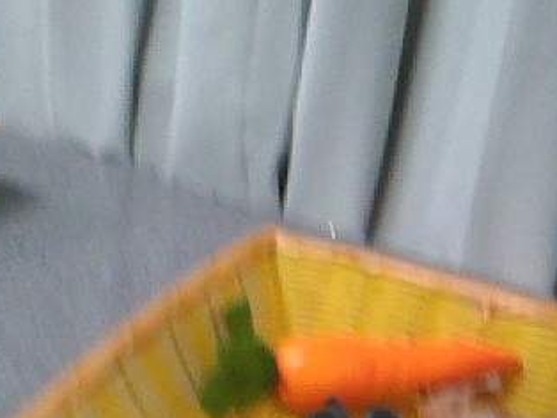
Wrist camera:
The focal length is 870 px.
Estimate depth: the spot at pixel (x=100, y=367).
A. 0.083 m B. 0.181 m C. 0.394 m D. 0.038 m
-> C
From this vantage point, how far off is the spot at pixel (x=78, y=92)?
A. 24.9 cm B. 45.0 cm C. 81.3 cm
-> C
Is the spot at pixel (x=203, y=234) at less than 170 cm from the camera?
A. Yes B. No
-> A
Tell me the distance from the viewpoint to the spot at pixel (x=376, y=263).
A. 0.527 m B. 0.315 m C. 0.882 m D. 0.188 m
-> A
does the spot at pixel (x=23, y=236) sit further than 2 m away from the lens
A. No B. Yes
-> A
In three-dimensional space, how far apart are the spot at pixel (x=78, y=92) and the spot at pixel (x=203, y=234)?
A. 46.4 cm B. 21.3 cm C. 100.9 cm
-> B
